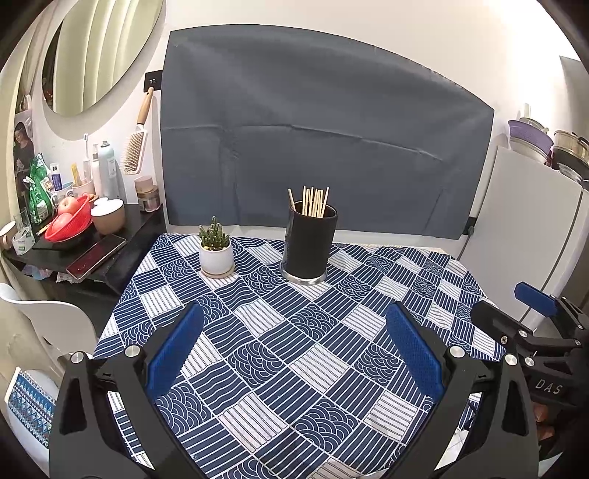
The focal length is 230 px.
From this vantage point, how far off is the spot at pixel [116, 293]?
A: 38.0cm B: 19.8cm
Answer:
A
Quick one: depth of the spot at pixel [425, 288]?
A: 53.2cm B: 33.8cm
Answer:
A
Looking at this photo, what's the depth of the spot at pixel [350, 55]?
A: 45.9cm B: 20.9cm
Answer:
A
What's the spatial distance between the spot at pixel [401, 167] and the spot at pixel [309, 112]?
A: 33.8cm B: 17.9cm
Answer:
A
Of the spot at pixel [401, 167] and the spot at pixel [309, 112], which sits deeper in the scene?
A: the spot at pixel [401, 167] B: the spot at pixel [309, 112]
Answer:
A
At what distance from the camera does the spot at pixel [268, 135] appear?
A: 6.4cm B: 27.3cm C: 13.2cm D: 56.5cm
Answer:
D
